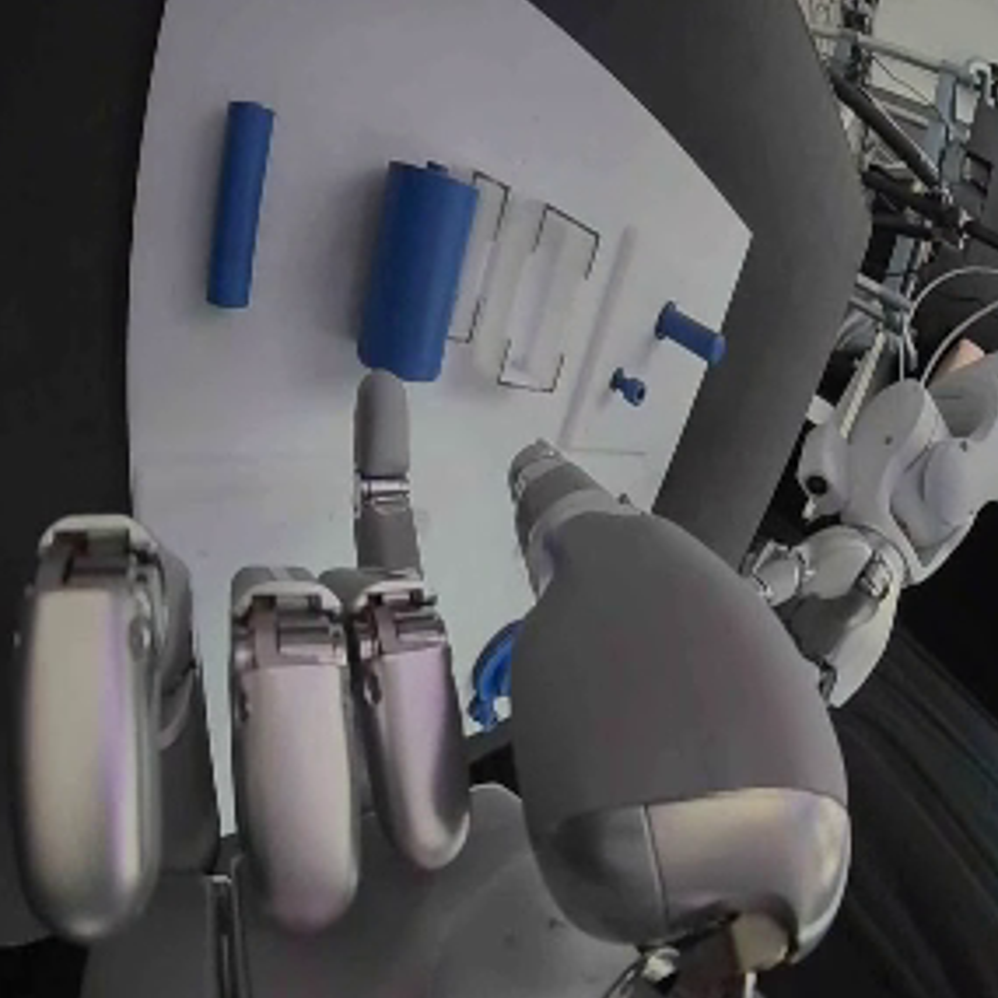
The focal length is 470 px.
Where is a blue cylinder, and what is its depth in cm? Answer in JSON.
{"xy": [421, 232], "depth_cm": 14.4}
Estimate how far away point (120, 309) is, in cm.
12.3
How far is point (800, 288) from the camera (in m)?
0.422
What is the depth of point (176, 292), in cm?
12.9
